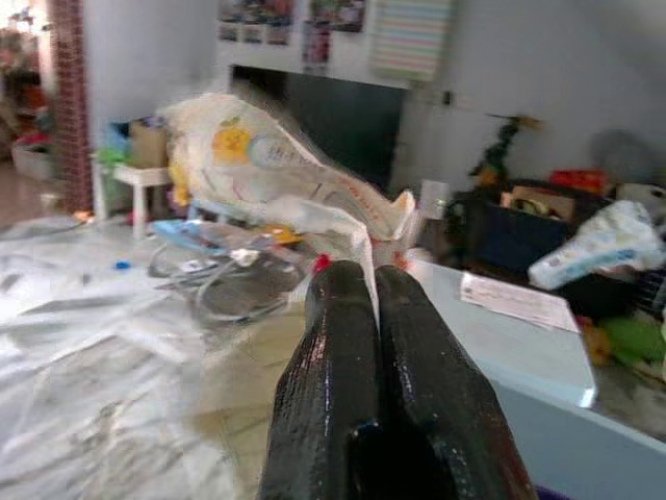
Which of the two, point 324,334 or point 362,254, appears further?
point 362,254

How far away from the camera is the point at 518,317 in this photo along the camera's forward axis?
46.33 inches

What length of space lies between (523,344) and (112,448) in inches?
43.38

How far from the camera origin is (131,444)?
3.746 ft

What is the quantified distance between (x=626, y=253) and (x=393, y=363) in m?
1.712

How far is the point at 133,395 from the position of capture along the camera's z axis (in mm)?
1294

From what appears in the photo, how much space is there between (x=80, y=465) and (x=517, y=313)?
1.225 metres

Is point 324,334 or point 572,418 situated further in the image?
point 572,418

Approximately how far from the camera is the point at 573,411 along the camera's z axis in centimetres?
55.4

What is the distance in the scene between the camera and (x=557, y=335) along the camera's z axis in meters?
1.118

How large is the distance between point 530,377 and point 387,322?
1.008 meters

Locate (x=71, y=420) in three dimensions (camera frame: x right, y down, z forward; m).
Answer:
(-0.736, 0.476, 1.180)

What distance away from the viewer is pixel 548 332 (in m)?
1.122

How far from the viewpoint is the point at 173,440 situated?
1.172 metres

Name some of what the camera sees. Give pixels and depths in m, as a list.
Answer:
- crumpled printed wrapper (274, 172): 0.124 m

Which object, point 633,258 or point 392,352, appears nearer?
point 392,352

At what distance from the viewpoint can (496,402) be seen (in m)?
0.063

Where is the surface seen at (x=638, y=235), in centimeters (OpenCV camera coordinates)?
(104.4, -4.8, 144.3)
